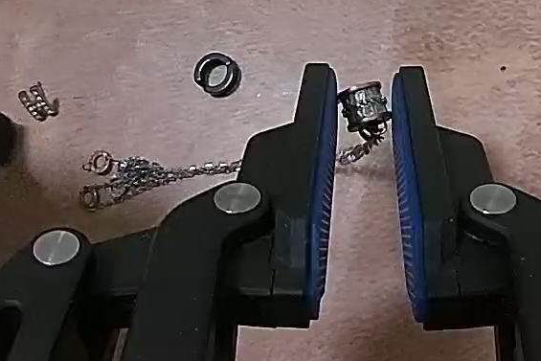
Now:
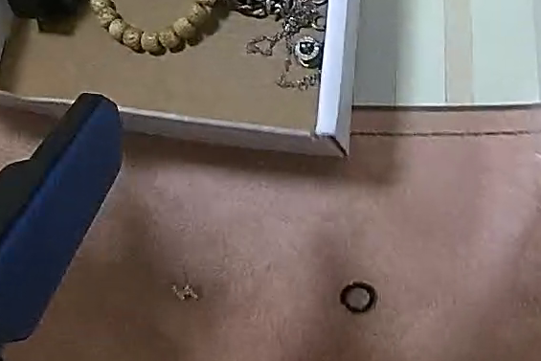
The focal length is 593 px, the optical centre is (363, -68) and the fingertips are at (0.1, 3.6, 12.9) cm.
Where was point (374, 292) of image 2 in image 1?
[235, 65]
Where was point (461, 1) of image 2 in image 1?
out of view
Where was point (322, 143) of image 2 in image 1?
out of view
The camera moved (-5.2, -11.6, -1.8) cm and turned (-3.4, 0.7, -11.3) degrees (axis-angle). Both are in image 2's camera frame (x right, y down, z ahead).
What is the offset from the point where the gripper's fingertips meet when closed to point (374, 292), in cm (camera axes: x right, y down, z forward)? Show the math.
Match in image 1: (235, 65)
Lens distortion: too large to triangulate
Depth by eye ≈ 19.8 cm
Right of the camera ≈ 0.4 cm
Down from the camera ≈ 13.9 cm
Offset = (right, down, depth) - fingertips = (0.4, 13.9, 19.8) - (0.1, 3.6, 12.9) = (0.3, 10.3, 6.9) cm
Would closing now pinch that exact spot? no
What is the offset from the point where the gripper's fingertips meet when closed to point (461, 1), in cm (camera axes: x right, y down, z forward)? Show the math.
Match in image 1: out of view, so can't triangulate
Depth by eye ≈ 25.2 cm
Right of the camera = (x - centre x) * depth / focal length = (461 - 363) * 25.2 / 593 = 4.2 cm
Down from the camera = (y - centre y) * depth / focal length = (1 - (-68)) * 25.2 / 593 = 2.9 cm
Offset = (right, down, depth) - fingertips = (4.2, 2.9, 25.2) - (0.1, 3.6, 12.9) = (4.1, -0.7, 12.3) cm
Would closing now pinch that exact spot? no
